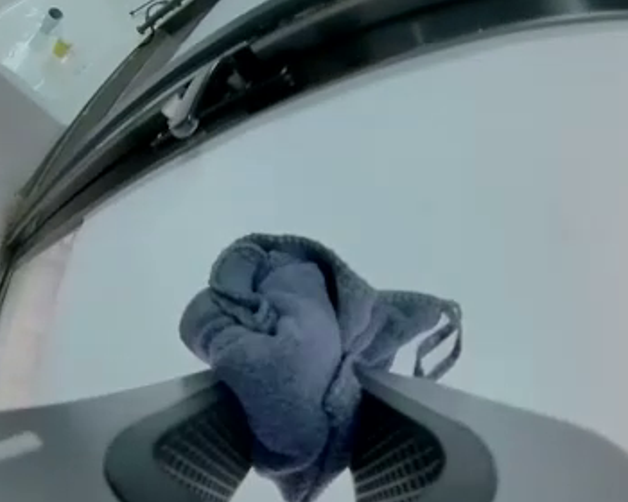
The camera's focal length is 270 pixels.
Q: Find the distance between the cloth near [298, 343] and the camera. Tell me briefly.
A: Estimated at 88 millimeters.
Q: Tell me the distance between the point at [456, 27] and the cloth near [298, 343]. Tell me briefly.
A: About 262 millimeters, straight-line.
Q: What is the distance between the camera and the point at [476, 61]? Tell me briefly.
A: It's about 162 millimeters away.
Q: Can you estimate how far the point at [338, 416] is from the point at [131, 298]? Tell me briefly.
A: 227 millimeters
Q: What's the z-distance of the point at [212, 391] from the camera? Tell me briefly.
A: Looks like 78 millimeters.
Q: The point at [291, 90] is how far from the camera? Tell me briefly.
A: Maybe 228 millimeters.
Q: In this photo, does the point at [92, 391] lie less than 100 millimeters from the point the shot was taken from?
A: no
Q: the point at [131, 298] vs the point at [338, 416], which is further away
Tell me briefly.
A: The point at [131, 298] is the farther one.
